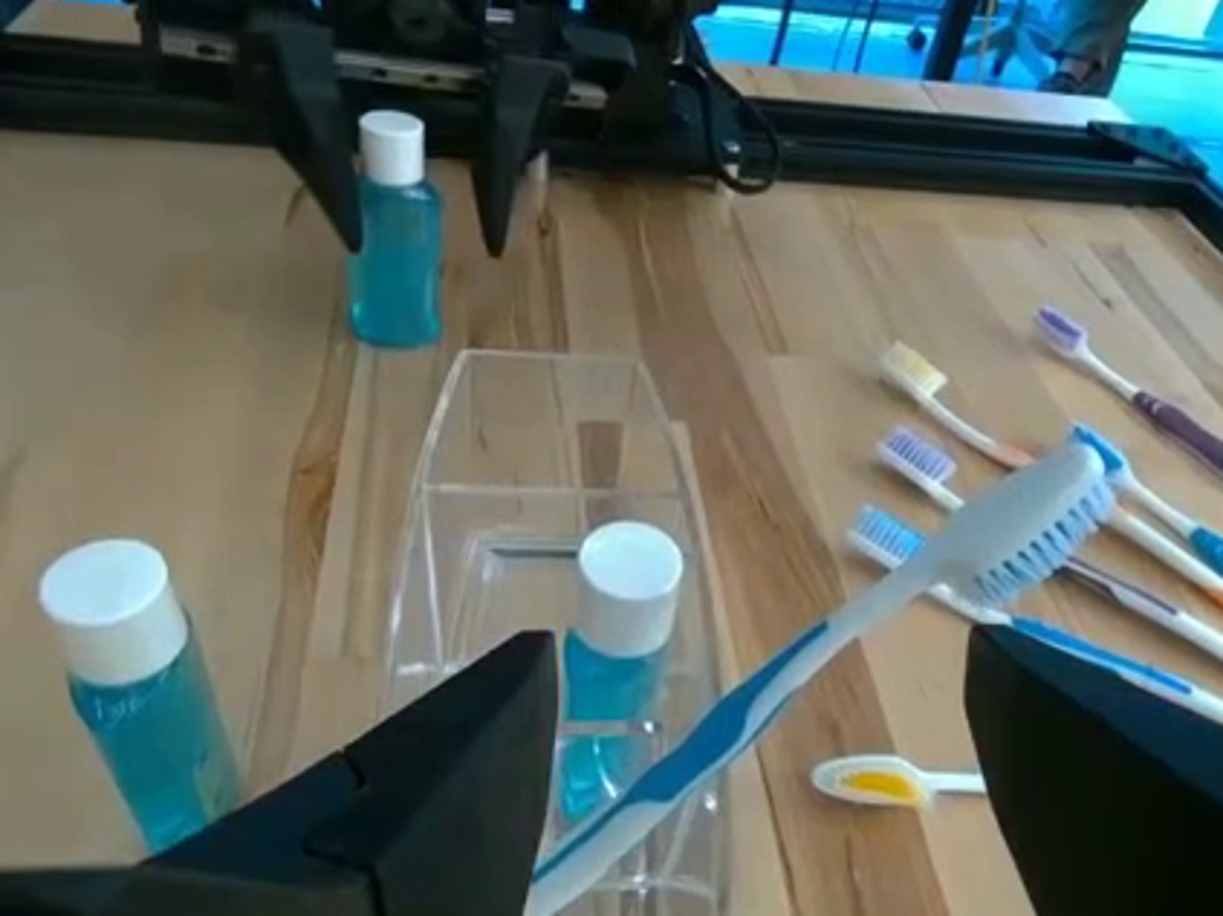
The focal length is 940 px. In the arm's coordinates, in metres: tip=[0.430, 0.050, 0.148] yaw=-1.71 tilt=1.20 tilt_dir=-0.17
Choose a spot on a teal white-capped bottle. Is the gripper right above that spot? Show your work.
Teal white-capped bottle: at (620, 642)
Going straight down, the gripper lands: below the picture
Gap right in the picture ≈ -0.019 m
Gap up in the picture ≈ 0.061 m
Picture right, in the arm's axes = (cos(yaw), sin(yaw)) = (cos(-1.71), sin(-1.71)) = (-0.139, -0.990)
Picture up, in the arm's axes = (-sin(yaw), cos(yaw)) = (0.990, -0.139)
Move = gap right × picture right + gap up × picture up = -0.019 × (-0.139, -0.990) + 0.061 × (0.990, -0.139) = (0.063, 0.010) m
Target = tip + move = (0.430, 0.050) + (0.063, 0.010) = (0.493, 0.060) m
Distance to move = √(0.063² + 0.010²) = 0.064 m
Lined up (within 0.02 m)? 0.064 ≥ 0.02, so no
